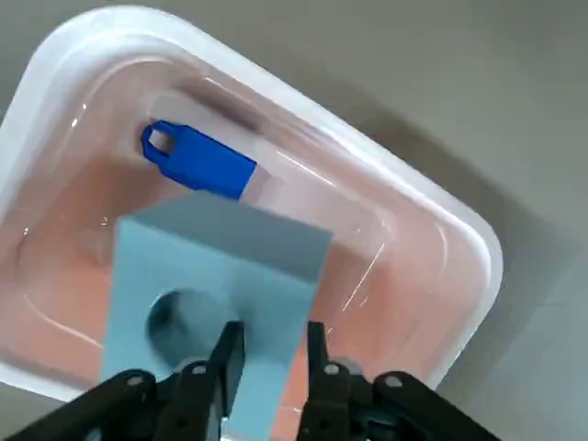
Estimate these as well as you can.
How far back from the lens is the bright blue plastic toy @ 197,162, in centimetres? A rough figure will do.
31cm

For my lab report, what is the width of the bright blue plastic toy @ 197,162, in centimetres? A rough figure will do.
5cm

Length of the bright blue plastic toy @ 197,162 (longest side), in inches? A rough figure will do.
4in

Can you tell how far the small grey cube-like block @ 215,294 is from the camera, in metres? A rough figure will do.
0.15m

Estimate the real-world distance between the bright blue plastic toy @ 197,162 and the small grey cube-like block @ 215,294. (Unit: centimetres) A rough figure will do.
19cm

